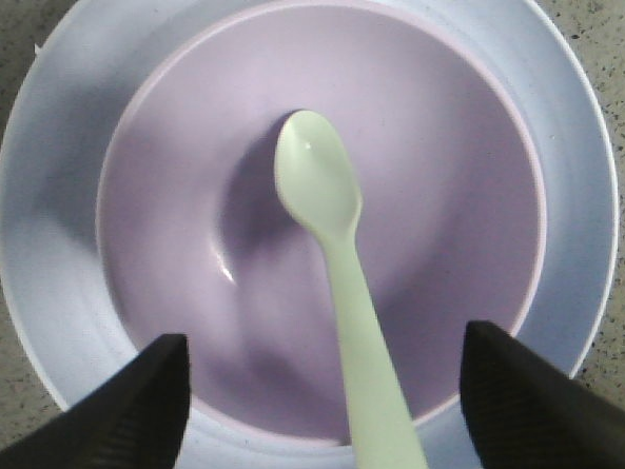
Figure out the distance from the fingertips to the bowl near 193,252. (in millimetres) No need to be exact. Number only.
81

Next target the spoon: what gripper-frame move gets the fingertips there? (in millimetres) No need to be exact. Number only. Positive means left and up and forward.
[+1, +17, +81]

